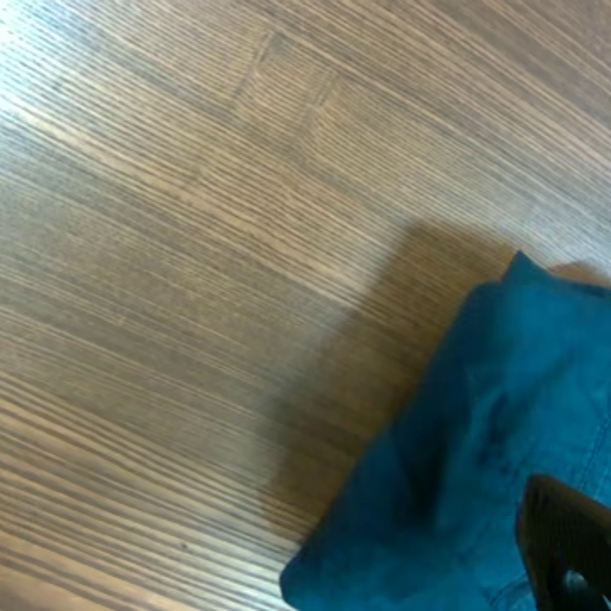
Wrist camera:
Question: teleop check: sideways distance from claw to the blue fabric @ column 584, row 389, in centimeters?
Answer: To line the gripper up with the blue fabric @ column 584, row 389, it needs to move 16.3 cm to the right.

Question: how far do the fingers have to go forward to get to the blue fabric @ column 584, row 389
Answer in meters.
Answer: Looking down the gripper's axis, the fingertips are behind the blue fabric @ column 584, row 389 by 0.155 m.

